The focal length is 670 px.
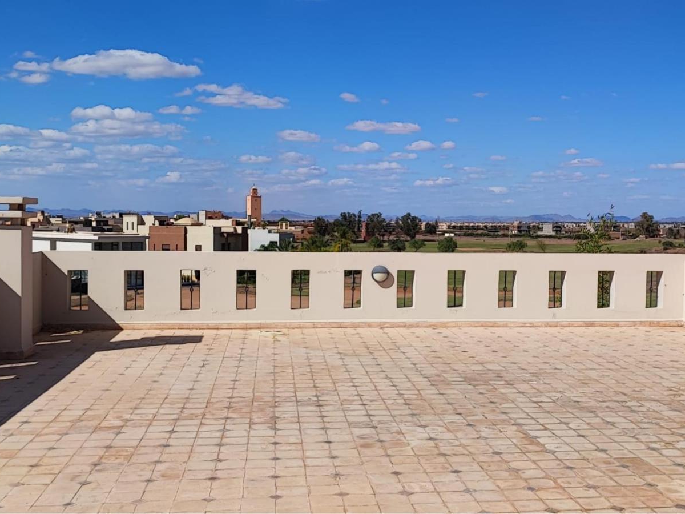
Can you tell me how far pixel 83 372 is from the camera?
801cm

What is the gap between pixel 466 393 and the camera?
7.24m

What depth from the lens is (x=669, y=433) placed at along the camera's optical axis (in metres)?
5.93

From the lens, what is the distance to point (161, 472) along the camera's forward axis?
4841 millimetres

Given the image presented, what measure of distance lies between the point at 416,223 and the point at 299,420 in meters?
61.4

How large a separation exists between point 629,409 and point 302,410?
3.29 meters

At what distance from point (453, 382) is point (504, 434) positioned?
1.90m

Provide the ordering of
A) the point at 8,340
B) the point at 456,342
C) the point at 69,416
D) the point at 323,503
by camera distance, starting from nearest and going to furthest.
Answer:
the point at 323,503, the point at 69,416, the point at 8,340, the point at 456,342

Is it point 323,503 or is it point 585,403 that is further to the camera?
point 585,403

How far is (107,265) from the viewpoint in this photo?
10.9 metres

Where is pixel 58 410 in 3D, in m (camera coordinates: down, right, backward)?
(1.47, -2.73, -6.38)

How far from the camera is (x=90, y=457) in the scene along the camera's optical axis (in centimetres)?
513

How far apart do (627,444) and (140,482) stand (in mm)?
3927

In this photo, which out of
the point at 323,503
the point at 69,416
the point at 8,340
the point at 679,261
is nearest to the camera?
the point at 323,503

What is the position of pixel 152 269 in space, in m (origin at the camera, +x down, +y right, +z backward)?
(0.20, -3.13, -10.94)

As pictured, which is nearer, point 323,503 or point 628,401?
point 323,503

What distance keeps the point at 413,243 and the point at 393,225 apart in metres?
27.3

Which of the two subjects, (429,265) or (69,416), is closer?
(69,416)

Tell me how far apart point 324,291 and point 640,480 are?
282 inches

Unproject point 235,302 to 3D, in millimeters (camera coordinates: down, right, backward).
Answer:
(761, -1793, -11139)

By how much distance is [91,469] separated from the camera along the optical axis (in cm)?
487

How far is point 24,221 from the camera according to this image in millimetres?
8713

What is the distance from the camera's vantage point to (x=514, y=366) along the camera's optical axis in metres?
8.69
